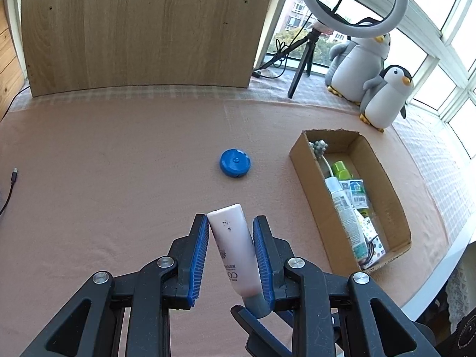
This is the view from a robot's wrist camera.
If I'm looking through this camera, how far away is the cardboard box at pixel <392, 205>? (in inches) 13.1
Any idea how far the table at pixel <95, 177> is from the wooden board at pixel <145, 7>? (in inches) 13.0
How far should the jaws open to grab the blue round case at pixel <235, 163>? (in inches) 2.0
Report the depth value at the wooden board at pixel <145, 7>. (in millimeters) 320
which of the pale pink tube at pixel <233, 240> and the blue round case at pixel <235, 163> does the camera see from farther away blue round case
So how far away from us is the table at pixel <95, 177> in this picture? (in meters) 0.294
